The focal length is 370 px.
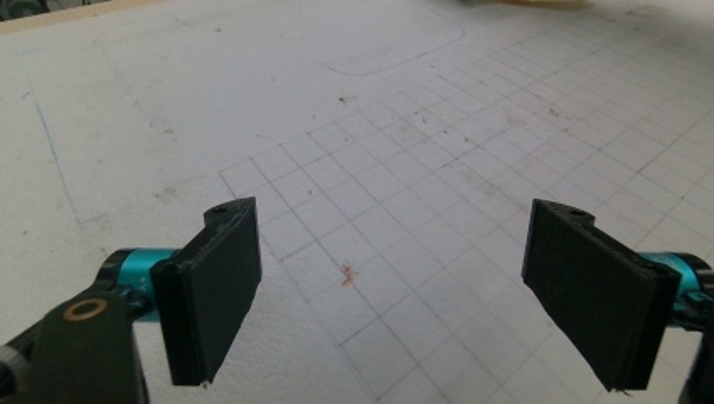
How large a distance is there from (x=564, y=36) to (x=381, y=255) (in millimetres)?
312

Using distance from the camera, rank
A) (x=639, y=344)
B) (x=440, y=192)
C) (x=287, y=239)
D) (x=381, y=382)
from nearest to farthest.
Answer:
(x=639, y=344), (x=381, y=382), (x=287, y=239), (x=440, y=192)

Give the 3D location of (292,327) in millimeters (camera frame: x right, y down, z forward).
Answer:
(-25, 50, 142)

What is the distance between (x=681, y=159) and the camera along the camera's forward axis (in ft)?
0.727

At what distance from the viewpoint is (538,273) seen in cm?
9.6

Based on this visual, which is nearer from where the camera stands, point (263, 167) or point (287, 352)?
point (287, 352)

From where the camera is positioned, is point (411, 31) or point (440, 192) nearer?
point (440, 192)

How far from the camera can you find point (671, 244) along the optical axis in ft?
0.579

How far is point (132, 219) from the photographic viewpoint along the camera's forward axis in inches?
6.97

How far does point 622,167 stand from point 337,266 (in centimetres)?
18.2

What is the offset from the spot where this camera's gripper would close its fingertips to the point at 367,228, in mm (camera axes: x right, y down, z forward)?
(-5, 7, 65)

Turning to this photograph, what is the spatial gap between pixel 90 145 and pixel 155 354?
0.148 m

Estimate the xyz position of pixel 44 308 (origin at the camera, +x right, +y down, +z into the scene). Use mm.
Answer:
(-123, 43, 144)

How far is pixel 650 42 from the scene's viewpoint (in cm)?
32.9

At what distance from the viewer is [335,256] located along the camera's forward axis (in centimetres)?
16.6

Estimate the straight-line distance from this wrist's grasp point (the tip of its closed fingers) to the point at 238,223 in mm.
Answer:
46

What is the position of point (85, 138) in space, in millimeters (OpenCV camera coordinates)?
(-164, -38, 219)

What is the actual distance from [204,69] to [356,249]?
0.202 m

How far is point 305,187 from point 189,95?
126 mm

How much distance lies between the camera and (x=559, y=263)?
0.284 feet

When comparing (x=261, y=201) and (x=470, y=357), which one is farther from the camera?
(x=261, y=201)

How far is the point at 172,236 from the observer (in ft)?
0.560

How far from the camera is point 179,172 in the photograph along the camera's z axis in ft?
0.662

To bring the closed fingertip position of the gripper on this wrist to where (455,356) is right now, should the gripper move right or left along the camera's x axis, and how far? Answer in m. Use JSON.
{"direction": "right", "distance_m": 0.027}

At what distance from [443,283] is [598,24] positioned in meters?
0.352

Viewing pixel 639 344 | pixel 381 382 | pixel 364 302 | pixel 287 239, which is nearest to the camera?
pixel 639 344

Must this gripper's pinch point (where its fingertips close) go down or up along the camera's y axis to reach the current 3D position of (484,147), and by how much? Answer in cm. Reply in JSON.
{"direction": "up", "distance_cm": 4.0}
